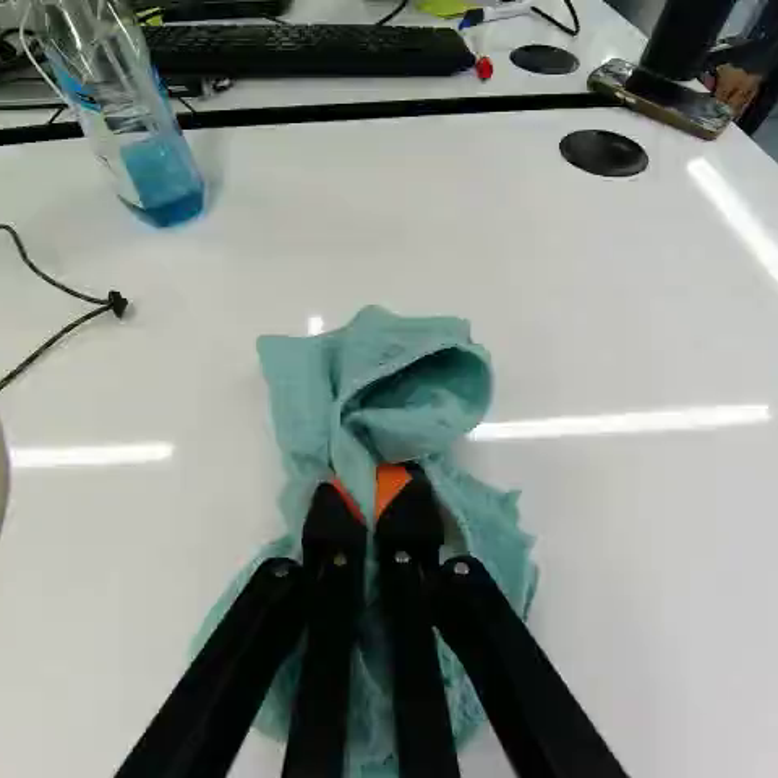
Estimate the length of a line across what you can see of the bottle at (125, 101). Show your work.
Actual size ~ 6.8 cm
Opposite edges: (78, 122), (163, 86)
Apparent size = sqrt((163 - 78)**2 + (122 - 86)**2) = 92 px
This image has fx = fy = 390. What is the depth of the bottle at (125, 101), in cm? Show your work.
Distance from the camera = focal length * actual size / apparent size = 390 * 6.8 / 92 = 28.8 cm
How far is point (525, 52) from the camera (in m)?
0.516
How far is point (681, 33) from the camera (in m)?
0.446
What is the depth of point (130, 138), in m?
0.285
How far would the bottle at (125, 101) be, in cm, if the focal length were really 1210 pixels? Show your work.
Distance from the camera = focal length * actual size / apparent size = 1210 * 6.8 / 92 = 89.4 cm
